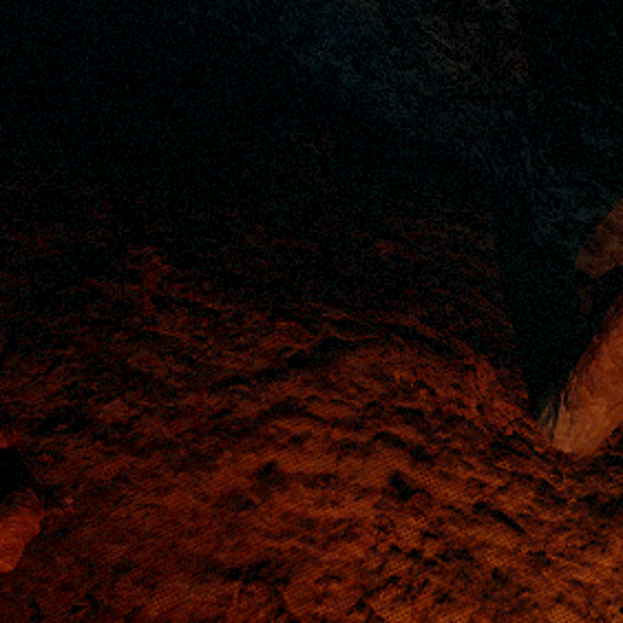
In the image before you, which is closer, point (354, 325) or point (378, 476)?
point (378, 476)

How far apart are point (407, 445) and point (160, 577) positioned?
1.04 m

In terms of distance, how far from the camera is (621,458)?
3.22 meters

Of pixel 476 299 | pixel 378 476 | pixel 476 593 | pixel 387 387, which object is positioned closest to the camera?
pixel 476 593

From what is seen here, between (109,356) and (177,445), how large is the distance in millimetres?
430

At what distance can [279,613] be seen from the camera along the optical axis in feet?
8.26

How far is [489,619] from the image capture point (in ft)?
8.65

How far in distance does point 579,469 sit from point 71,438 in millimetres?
2052

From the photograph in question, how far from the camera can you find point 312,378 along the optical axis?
301 centimetres

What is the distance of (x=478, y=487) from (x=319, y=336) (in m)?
0.90

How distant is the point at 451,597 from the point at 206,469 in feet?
3.18

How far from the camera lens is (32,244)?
10.2 feet

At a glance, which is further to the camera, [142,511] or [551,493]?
[551,493]

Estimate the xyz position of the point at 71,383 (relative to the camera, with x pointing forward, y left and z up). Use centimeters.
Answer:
(279, 83, -22)

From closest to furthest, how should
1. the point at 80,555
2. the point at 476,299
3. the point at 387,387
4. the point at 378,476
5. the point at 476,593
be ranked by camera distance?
the point at 80,555 < the point at 476,593 < the point at 378,476 < the point at 387,387 < the point at 476,299

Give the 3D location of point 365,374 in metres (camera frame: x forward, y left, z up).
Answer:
(3.10, -0.25, -0.25)

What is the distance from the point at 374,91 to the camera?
4.58 meters

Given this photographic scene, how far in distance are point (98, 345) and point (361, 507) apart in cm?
115

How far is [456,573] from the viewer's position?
2.71m

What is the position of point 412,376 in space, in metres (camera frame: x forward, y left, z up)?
(3.18, -0.46, -0.27)

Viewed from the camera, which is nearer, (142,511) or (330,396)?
(142,511)

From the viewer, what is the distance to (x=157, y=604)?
2.46 meters

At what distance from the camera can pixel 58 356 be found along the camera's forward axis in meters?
2.84
